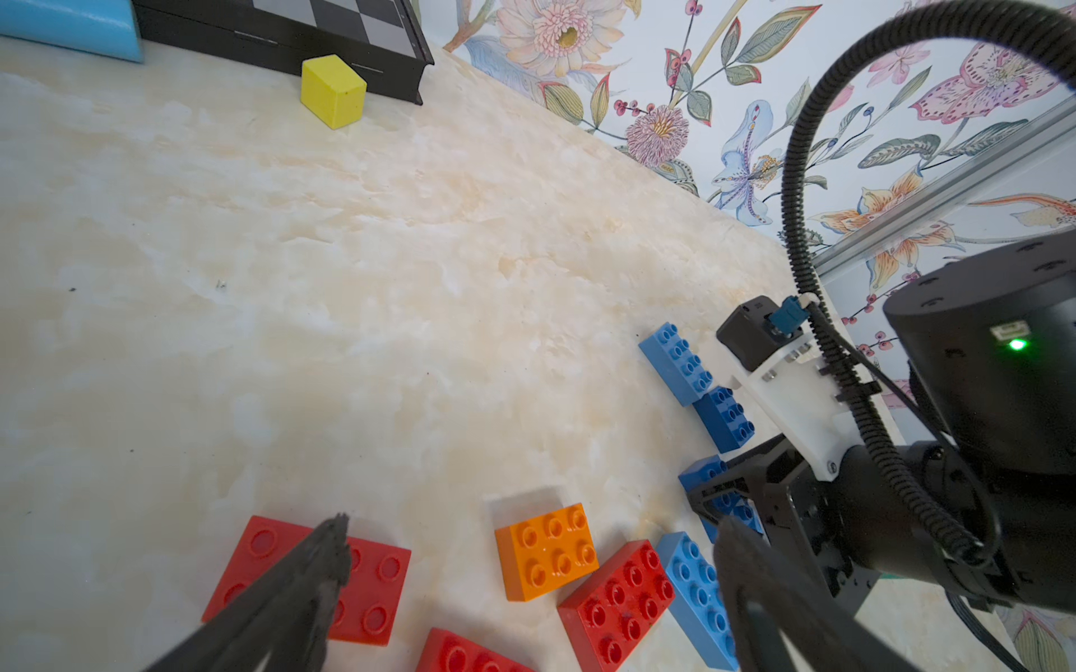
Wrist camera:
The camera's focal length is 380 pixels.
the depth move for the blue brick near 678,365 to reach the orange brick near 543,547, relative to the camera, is closer
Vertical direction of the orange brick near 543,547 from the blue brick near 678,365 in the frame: down
